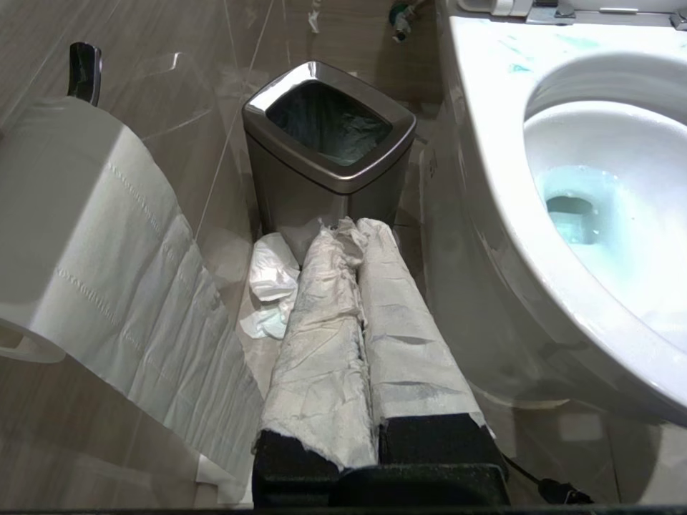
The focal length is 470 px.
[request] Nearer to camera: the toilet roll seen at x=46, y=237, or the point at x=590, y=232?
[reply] toilet roll seen at x=46, y=237
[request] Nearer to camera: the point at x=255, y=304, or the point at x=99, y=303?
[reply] point at x=99, y=303
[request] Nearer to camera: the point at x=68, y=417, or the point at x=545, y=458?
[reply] point at x=68, y=417
